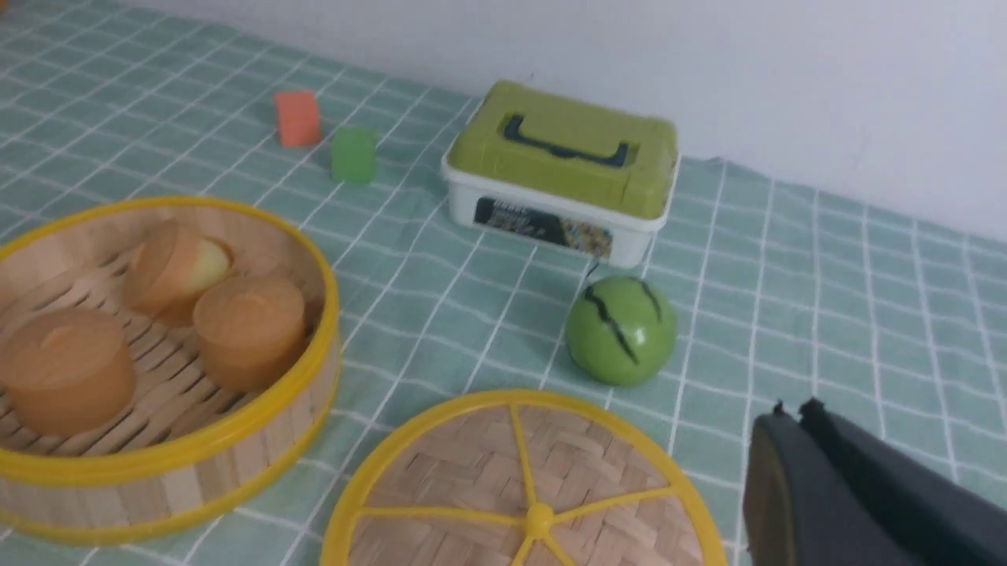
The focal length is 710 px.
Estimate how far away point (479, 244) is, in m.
0.638
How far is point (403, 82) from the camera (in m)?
0.856
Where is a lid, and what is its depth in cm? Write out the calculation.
Location: (464, 479)
Endpoints: (352, 477), (687, 477)
Size in pixels = 687 - 352 = 335 px
True size: about 20.7 cm
Depth = focal length * true size / size in pixels = 710 * 20.7 / 335 = 43.9 cm
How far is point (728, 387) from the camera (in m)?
0.540
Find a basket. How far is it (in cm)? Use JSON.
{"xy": [260, 439], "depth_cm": 40.5}
